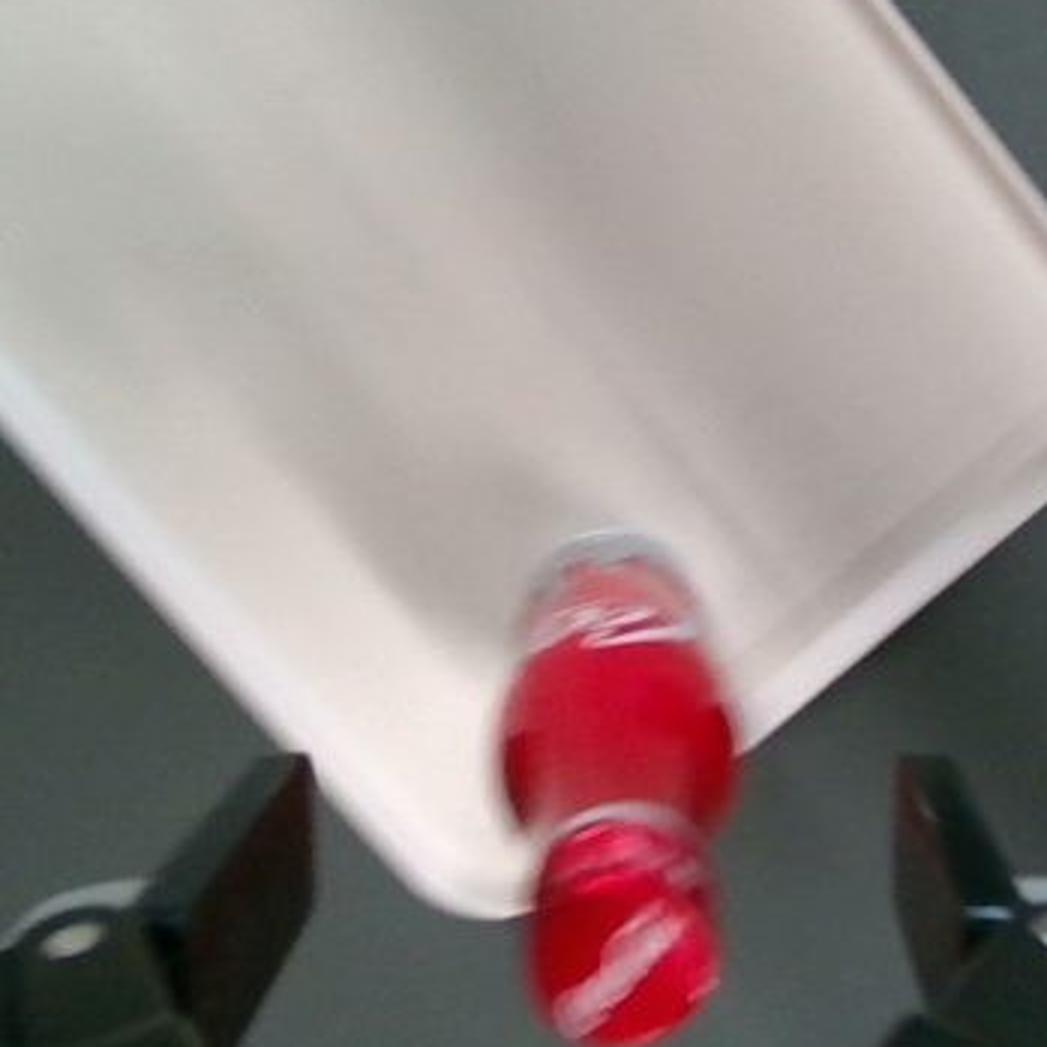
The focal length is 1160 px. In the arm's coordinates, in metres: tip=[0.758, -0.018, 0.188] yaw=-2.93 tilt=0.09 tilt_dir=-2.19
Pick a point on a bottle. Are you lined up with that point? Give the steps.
Bottle: pixel (619, 733)
Spot straight below the gripper: (590, 535)
Error right in the image ≈ 0.005 m
Error up in the image ≈ -0.019 m
Image right, in the arm's axes = (cos(yaw), sin(yaw)) = (cos(-2.93), sin(-2.93)) = (-0.978, -0.210)
Image up, in the arm's axes = (-sin(yaw), cos(yaw)) = (0.210, -0.978)
Move = error right × image right + error up × image up = 0.005 × (-0.978, -0.210) + (-0.019) × (0.210, -0.978) = (-0.009, 0.018) m
Goal = tip + move = (0.758, -0.018) + (-0.009, 0.018) = (0.749, 0.000) m
Distance to move = √((-0.009)² + 0.018²) = 0.02012 m
Lined up (within 0.02 m)? 0.02012 ≥ 0.02, so no
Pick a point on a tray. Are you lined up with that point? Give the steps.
Tray: pixel (343, 91)
Spot straight below the gripper: (590, 535)
Error right in the image ≈ -0.066 m
Error up in the image ≈ 0.128 m
Image right, in the arm's axes = (cos(yaw), sin(yaw)) = (cos(-2.93), sin(-2.93)) = (-0.978, -0.210)
Image up, in the arm's axes = (-sin(yaw), cos(yaw)) = (0.210, -0.978)
Move = error right × image right + error up × image up = -0.066 × (-0.978, -0.210) + 0.128 × (0.210, -0.978) = (0.091, -0.111) m
Goal = tip + move = (0.758, -0.018) + (0.091, -0.111) = (0.849, -0.129) m
Distance to move = √(0.091² + (-0.111)²) = 0.144 m
Lined up (within 0.02 m)? 0.144 ≥ 0.02, so no
